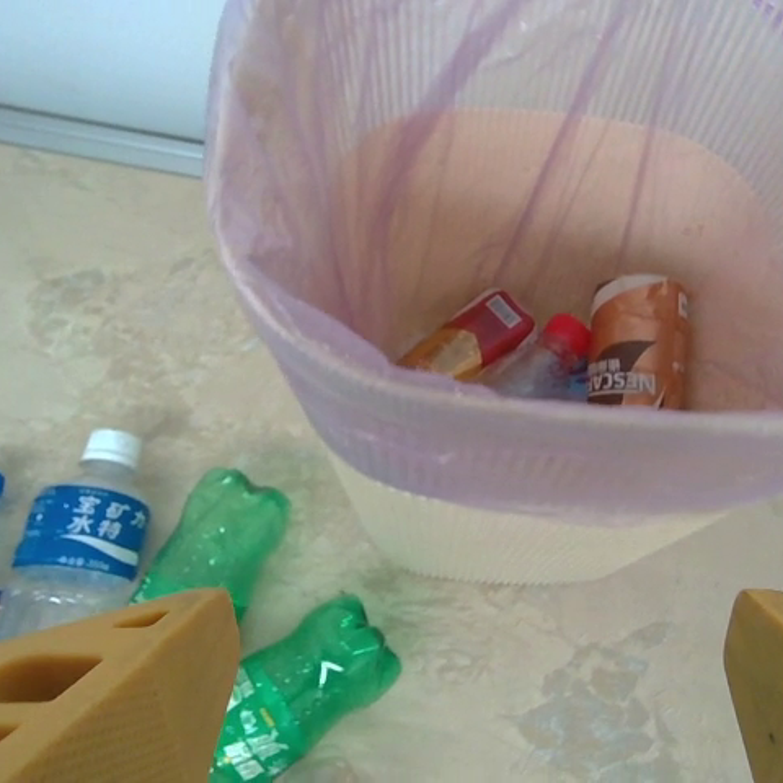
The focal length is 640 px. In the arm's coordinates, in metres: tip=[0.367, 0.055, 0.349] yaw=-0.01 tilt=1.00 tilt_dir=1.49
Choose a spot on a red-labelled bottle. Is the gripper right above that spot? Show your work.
Red-labelled bottle: pixel (465, 331)
Going straight down, the gripper lands at: (423, 725)
Gap right in the image ≈ 0.016 m
Gap up in the image ≈ 0.235 m
Image right, in the arm's axes = (cos(yaw), sin(yaw)) = (cos(-0.01), sin(-0.01)) = (1.000, -0.010)
Image up, in the arm's axes = (-sin(yaw), cos(yaw)) = (0.010, 1.000)
Move = gap right * image right + gap up * image up = 0.016 * (1.000, -0.010) + 0.235 * (0.010, 1.000) = (0.018, 0.235) m
New position = tip + move = (0.367, 0.055) + (0.018, 0.235) = (0.385, 0.290) m
Length of the move = sqrt(0.018^2 + 0.235^2) = 0.236 m
Lined up (within 0.02 m)? 0.236 >= 0.02, so no
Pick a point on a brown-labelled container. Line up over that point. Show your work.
Brown-labelled container: pixel (637, 343)
Going straight down, the gripper lands at: (423, 725)
Gap right in the image ≈ 0.114 m
Gap up in the image ≈ 0.197 m
Image right, in the arm's axes = (cos(yaw), sin(yaw)) = (cos(-0.01), sin(-0.01)) = (1.000, -0.010)
Image up, in the arm's axes = (-sin(yaw), cos(yaw)) = (0.010, 1.000)
Move = gap right * image right + gap up * image up = 0.114 * (1.000, -0.010) + 0.197 * (0.010, 1.000) = (0.116, 0.196) m
New position = tip + move = (0.367, 0.055) + (0.116, 0.196) = (0.483, 0.251) m
Length of the move = sqrt(0.116^2 + 0.196^2) = 0.228 m
Lined up already (within 0.02 m)? 0.228 >= 0.02, so no
